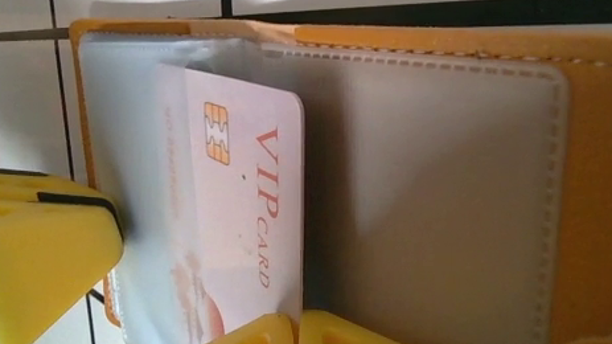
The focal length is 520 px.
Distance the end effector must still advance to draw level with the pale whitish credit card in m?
Approximately 0.012 m.
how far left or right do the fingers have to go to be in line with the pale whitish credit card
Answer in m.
Left by 0.011 m.
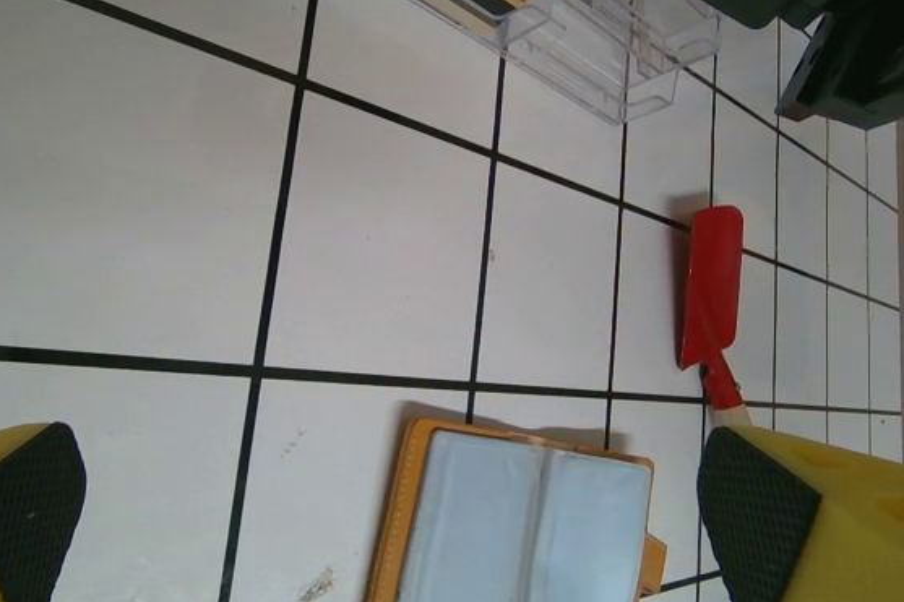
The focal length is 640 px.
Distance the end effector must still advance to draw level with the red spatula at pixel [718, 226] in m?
Approximately 0.264 m.
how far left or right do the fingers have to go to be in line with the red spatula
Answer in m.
Right by 0.193 m.
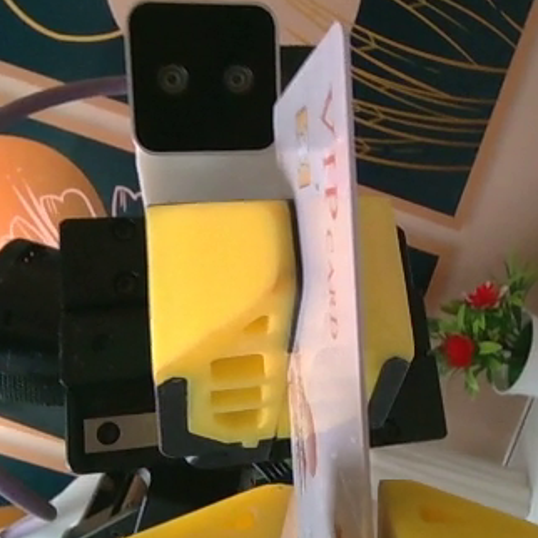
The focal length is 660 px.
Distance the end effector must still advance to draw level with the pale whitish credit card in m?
Approximately 0.014 m.
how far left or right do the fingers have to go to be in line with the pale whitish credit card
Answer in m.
Left by 0.003 m.
